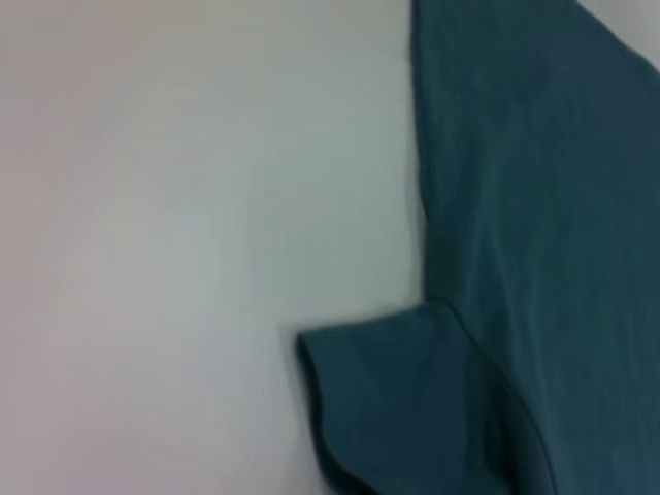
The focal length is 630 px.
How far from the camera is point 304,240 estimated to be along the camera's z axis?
0.249m

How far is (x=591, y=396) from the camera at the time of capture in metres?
0.313

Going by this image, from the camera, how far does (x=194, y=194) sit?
0.227 metres

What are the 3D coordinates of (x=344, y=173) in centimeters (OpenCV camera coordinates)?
(1.0, -3.5, 28.4)

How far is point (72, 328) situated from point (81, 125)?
0.238 feet

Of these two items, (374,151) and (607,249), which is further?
(607,249)

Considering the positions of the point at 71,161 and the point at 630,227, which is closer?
the point at 71,161

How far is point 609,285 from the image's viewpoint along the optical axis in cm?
38.0

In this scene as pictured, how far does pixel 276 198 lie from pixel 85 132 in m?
0.075

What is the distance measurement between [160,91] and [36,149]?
58 mm

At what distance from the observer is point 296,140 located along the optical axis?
0.274 meters

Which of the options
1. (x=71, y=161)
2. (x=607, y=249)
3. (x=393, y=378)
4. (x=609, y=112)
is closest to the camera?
(x=71, y=161)

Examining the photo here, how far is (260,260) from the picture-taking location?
0.758 ft

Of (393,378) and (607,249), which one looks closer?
(393,378)

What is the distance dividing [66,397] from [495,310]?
18.9 centimetres

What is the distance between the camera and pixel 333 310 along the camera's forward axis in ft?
0.791

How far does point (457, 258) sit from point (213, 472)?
157mm

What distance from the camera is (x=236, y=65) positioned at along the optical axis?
0.897 feet

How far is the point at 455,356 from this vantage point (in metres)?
0.263

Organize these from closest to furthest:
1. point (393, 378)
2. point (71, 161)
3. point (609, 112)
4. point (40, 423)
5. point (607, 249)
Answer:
point (40, 423) < point (71, 161) < point (393, 378) < point (607, 249) < point (609, 112)

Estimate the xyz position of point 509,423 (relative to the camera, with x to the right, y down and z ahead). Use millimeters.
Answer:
(75, 69, 255)

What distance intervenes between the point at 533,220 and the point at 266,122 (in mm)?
175

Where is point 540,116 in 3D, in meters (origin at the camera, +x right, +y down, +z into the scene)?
(0.148, -0.093, 0.431)
